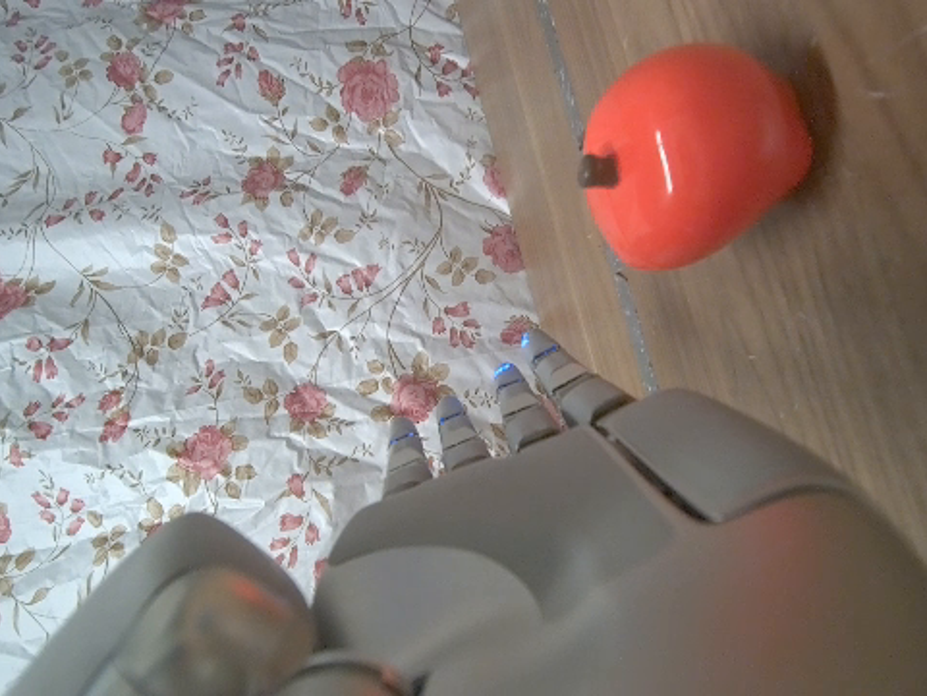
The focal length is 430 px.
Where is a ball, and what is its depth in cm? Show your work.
Position in the image: (698, 151)
Endpoints: (633, 66), (743, 231)
Size in pixels = √((743 - 633)² + (231 - 66)²) = 198 px
Real size ≈ 5.0 cm
Depth = focal length · real size / size in pixels = 430 · 5.0 / 198 = 10.9 cm
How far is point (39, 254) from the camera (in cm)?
55.4
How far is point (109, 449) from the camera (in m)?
0.489
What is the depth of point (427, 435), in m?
0.491
